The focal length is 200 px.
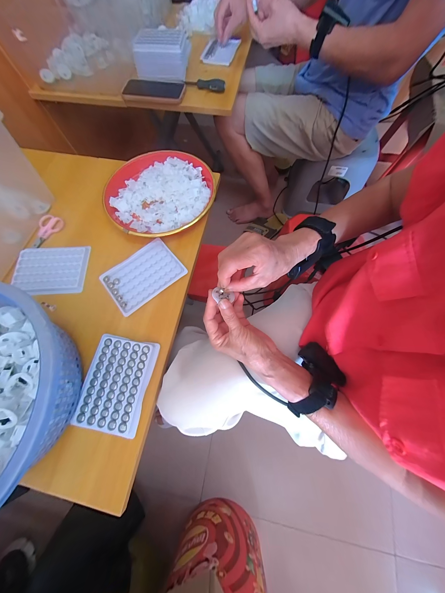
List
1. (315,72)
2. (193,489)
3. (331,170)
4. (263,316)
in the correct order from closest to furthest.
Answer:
(263,316) → (315,72) → (193,489) → (331,170)

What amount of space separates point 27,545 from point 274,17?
1.604 meters

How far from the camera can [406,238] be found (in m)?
0.192

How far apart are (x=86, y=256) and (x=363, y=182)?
99.2cm

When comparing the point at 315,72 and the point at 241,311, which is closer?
the point at 241,311

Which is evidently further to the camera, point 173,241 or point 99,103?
point 99,103

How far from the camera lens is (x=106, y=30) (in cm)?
58.1

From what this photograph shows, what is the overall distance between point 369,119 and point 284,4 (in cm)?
34.9

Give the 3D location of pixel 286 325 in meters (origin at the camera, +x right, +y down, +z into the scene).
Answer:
(0.112, 0.051, 0.344)

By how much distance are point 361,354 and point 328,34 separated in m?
0.700

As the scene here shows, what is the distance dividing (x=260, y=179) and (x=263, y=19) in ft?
1.255

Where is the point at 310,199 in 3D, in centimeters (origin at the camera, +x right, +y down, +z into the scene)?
(38.6, -43.0, 86.2)

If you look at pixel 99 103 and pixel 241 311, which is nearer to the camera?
pixel 241 311

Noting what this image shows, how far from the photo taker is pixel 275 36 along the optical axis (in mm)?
481

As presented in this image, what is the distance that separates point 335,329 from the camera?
28.0 cm

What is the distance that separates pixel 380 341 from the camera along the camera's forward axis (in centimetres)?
23.0

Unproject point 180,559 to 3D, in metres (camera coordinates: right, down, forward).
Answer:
(-0.100, 0.629, 0.466)

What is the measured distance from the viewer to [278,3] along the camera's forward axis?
1.407ft

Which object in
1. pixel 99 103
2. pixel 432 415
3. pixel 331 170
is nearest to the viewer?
pixel 432 415

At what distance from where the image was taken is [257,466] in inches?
30.54

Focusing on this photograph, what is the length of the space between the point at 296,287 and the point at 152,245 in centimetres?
30.1

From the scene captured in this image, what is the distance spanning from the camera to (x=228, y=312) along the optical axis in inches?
10.21

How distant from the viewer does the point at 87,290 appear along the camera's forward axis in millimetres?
353
